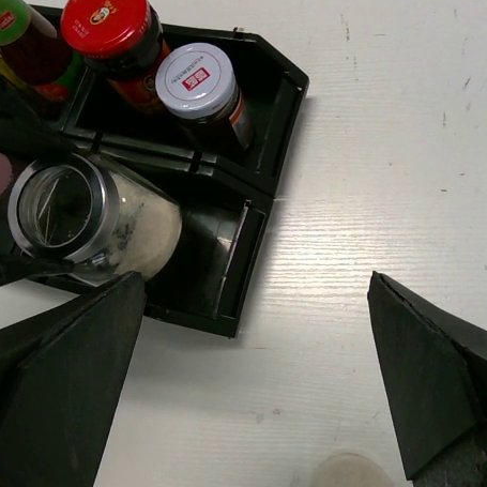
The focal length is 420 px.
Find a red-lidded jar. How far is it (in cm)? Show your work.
Position in the image: (109, 21)
Opposite edges: (95, 71), (158, 17)
Span in pixels = √((158 - 95)² + (71 - 17)²) = 83 px
Physical span ≈ 6.2 cm
Depth = focal length × physical span / span in pixels = 420 × 6.2 / 83 = 31.4 cm
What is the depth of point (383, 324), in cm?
12.9
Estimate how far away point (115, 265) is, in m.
0.285
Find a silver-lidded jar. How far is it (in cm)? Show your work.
Position in the image: (86, 211)
Opposite edges: (16, 181), (170, 255)
Span in pixels = √((170 - 16)² + (255 - 181)²) = 171 px
Physical span ≈ 11.2 cm
Depth = focal length × physical span / span in pixels = 420 × 11.2 / 171 = 27.5 cm
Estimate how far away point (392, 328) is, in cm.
12.0
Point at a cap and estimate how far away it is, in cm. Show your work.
Position in the image: (195, 77)
Opposite edges: (157, 94), (232, 69)
Span in pixels = √((232 - 157)² + (94 - 69)²) = 79 px
Physical span ≈ 6.1 cm
Depth = focal length × physical span / span in pixels = 420 × 6.1 / 79 = 32.4 cm
